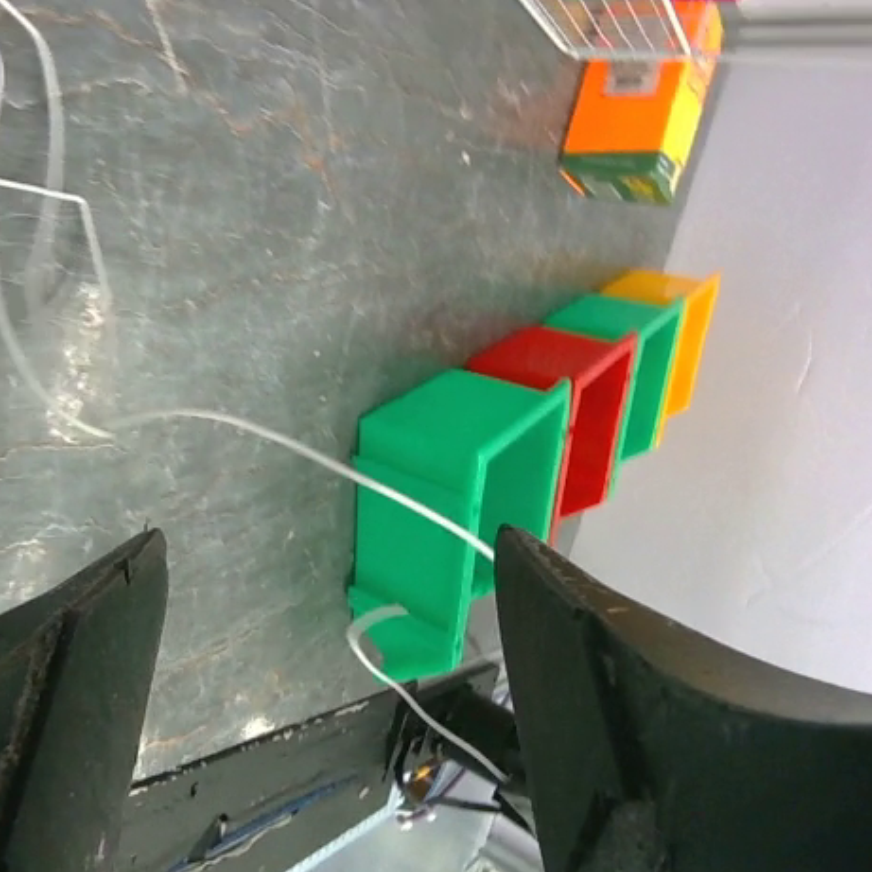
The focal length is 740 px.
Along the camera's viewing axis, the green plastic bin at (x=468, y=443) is 0.368 metres out.
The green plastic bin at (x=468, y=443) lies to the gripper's right.
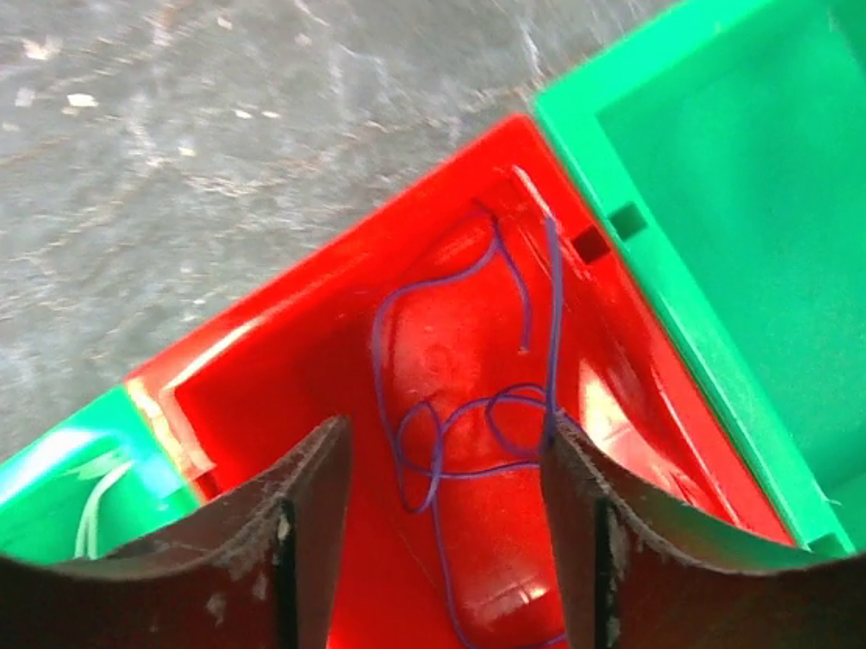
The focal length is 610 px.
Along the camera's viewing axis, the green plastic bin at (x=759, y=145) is 0.203 metres out.
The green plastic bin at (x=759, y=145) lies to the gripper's right.
